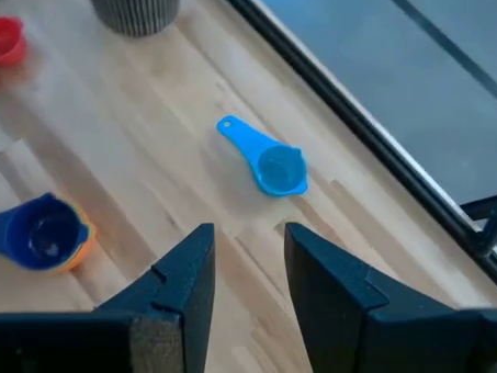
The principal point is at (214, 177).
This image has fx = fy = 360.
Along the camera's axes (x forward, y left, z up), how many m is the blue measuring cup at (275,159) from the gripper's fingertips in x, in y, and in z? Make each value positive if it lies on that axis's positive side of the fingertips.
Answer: [0.351, -0.060, 0.041]
